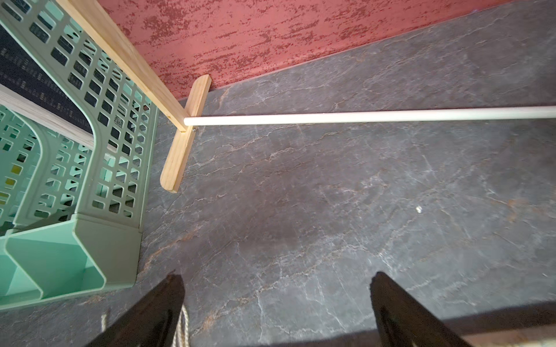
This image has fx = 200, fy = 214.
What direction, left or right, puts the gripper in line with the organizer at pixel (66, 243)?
Easy: left.
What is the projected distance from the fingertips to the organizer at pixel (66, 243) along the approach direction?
It's 12.7 centimeters.
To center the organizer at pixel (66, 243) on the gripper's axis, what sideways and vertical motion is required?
Move the gripper 27.7 centimeters left and 10.7 centimeters down.
